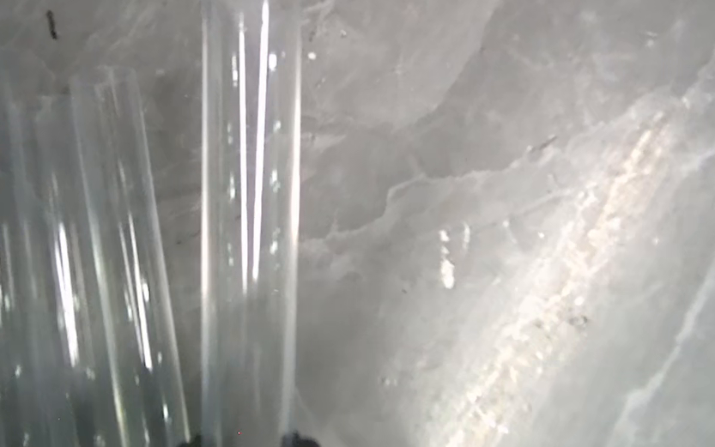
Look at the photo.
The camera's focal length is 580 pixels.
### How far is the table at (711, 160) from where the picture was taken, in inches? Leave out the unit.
5.5

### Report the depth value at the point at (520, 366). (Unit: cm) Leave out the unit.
13.8

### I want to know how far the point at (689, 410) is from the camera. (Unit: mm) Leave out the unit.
141

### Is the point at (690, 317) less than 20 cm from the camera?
yes

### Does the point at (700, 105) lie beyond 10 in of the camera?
no

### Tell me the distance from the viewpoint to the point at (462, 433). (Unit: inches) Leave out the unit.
5.4

